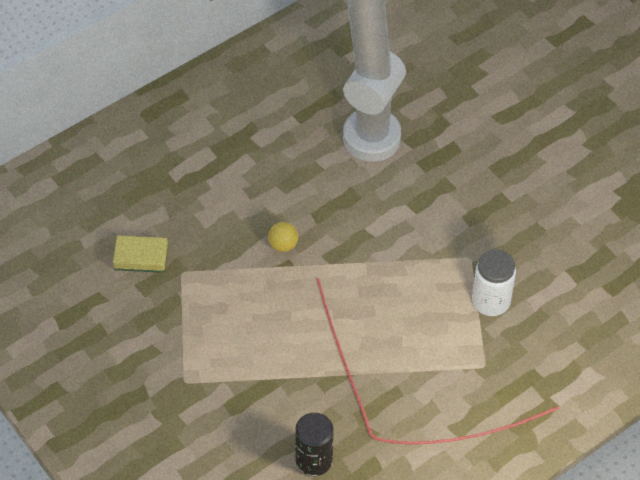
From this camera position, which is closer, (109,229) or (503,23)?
(109,229)

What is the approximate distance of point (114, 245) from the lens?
11.388 ft

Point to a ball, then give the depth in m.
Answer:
[283, 236], 3.422 m

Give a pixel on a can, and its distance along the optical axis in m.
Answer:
[314,444], 3.098 m

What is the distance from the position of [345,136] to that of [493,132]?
0.302 m

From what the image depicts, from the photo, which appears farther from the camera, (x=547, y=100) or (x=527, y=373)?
(x=547, y=100)

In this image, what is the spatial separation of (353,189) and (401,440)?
0.560 meters

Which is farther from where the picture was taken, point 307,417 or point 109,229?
point 109,229

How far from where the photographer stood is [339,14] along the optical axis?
380.4cm

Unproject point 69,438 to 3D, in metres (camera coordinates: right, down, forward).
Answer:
(-0.449, 0.356, 3.236)

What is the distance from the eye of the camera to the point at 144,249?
3432mm

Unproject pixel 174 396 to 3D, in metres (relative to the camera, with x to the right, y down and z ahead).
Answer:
(-0.265, 0.285, 3.286)

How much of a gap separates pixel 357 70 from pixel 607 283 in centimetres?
62.3

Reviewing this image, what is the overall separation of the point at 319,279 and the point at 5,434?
1071mm

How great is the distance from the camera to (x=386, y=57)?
3.386 meters

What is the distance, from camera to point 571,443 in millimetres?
3237

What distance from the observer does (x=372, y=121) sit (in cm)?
351.5

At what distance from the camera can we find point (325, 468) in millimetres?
3182

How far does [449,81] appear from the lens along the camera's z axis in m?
3.704
